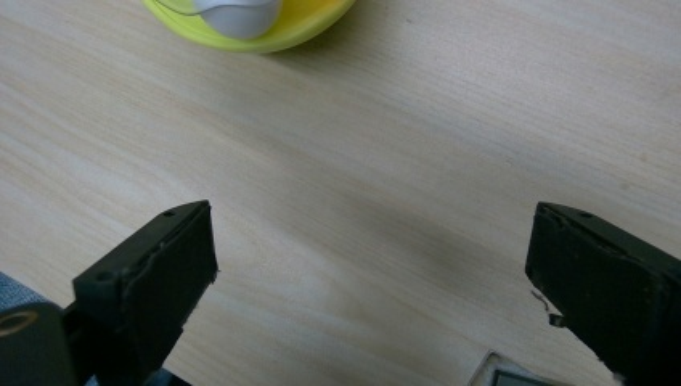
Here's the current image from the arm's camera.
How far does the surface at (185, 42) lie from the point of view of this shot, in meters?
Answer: 0.148 m
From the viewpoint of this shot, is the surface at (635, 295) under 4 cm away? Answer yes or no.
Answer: no
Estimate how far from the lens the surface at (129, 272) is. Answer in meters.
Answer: 0.061 m
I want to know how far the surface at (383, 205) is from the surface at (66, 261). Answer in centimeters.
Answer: 14.4 cm
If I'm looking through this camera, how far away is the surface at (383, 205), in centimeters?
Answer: 13.5 cm
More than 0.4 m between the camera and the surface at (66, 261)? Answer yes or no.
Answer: no
